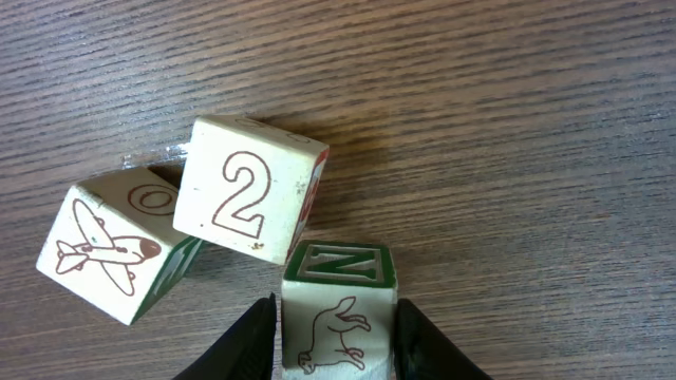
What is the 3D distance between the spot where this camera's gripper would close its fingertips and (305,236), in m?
0.029

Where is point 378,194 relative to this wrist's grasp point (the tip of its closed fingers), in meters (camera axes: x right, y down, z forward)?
(0.014, -0.033, 0.014)

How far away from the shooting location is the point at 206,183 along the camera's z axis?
82mm

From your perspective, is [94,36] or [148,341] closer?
[94,36]

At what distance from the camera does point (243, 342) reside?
0.067 metres

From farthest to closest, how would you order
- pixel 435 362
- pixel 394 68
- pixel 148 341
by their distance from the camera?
1. pixel 148 341
2. pixel 394 68
3. pixel 435 362

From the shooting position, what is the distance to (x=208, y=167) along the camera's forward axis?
8.1 centimetres

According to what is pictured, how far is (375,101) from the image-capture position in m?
0.103

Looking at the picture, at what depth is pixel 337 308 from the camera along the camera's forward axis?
85mm

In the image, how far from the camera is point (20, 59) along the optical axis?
0.363ft

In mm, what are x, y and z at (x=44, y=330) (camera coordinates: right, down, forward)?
(-113, 55, 132)

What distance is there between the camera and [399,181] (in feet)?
0.353

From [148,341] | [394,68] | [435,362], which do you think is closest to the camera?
[435,362]

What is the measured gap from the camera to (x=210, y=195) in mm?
83

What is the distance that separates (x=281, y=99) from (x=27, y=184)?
9.6 centimetres

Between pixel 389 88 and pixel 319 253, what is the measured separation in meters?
0.054

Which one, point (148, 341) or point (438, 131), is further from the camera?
point (148, 341)

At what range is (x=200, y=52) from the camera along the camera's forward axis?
0.344 feet

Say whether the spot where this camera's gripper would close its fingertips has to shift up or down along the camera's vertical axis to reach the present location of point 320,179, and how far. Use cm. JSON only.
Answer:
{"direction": "up", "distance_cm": 3.8}

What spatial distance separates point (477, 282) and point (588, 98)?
64 millimetres

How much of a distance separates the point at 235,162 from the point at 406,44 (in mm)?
60

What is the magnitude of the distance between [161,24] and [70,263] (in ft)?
0.241

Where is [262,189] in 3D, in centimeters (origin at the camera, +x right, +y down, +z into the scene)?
(-1.7, 0.0, 8.1)

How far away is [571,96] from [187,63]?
0.115 meters

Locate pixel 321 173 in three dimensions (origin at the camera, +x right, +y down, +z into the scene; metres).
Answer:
(-0.004, -0.005, 0.109)

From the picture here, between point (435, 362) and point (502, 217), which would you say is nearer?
point (435, 362)

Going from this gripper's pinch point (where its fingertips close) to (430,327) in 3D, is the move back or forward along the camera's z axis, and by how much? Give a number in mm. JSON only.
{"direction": "back", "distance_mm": 21}
